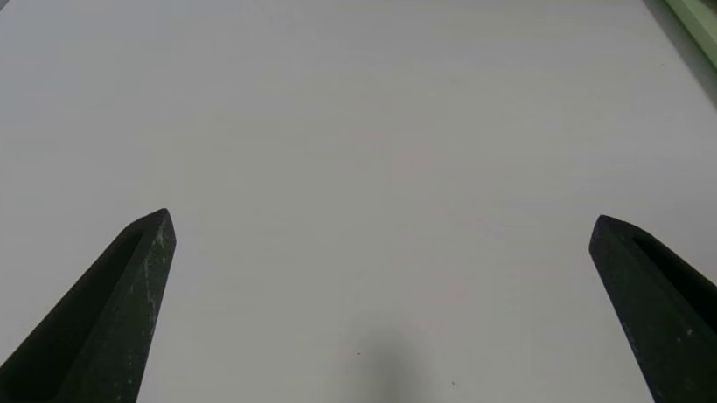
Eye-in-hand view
which is nearer, the spot at (20, 396) or the spot at (691, 148)
Reply in plain English. -> That would be the spot at (20, 396).
Camera distance of the spot at (108, 24)? Reply in plain English. -> Roughly 347 mm.
How far away does the spot at (67, 51) sit from the point where this was shot? Reply in plain English. -> About 324 mm.
Give me the range from the camera to the spot at (374, 20). Reply in plain English. -> Looks like 360 mm.
How much distance separates the camera from the spot at (170, 137)? Reply in plain English. -> Its depth is about 271 mm.
what depth is the spot at (503, 327) at
Reply in plain English. -> Estimated at 200 mm.
Please determine how far apart the spot at (108, 24) and the spot at (170, 137) are. Reply in plain English. -> Around 125 mm, point to point.
